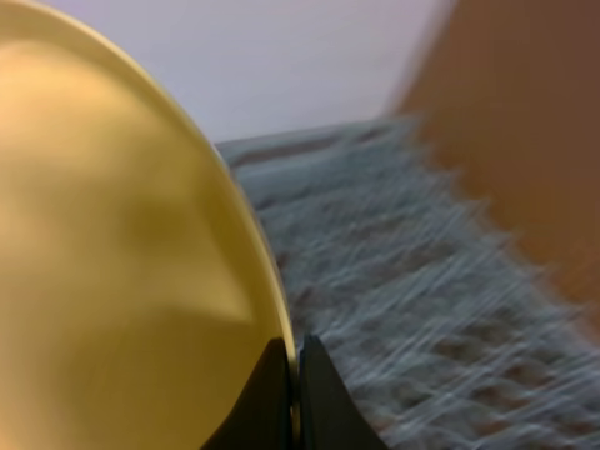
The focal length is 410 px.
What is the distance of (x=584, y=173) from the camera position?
504mm

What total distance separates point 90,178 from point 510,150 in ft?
1.873

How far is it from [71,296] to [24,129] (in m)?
0.060

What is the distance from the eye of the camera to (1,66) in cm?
12.9

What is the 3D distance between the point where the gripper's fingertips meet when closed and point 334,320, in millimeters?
367

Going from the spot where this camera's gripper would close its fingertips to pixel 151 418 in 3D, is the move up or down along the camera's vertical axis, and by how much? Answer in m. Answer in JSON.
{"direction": "down", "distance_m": 0.027}

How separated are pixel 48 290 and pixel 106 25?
0.354 meters

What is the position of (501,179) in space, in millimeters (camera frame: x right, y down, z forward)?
(288, -65, 587)

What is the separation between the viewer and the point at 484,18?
55.7 cm

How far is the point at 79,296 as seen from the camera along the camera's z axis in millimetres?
138

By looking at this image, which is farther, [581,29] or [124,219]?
[581,29]

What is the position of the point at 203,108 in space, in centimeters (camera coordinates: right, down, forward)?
(-12.8, -15.4, 53.1)

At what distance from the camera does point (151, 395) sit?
0.423ft

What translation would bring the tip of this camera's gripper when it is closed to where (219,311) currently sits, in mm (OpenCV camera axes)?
(-22, -7, 31)

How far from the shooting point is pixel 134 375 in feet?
0.431

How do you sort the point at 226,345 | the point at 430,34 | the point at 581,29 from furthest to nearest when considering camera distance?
the point at 430,34, the point at 581,29, the point at 226,345

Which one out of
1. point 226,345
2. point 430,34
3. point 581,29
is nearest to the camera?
point 226,345

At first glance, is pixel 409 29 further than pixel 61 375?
Yes

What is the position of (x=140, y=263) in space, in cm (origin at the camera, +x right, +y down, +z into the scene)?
(-5.4, 1.3, 13.5)

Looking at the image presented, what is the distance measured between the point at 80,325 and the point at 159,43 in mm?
389

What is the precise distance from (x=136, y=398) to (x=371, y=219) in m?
0.468

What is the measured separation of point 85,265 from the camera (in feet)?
0.453

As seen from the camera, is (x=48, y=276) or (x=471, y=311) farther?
(x=471, y=311)

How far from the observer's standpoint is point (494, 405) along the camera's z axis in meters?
0.439

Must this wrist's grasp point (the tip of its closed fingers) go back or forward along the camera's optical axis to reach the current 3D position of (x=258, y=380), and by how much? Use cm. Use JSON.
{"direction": "back", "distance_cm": 2.0}

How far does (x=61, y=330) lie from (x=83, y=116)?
0.243 feet

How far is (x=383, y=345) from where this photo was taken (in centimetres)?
44.7
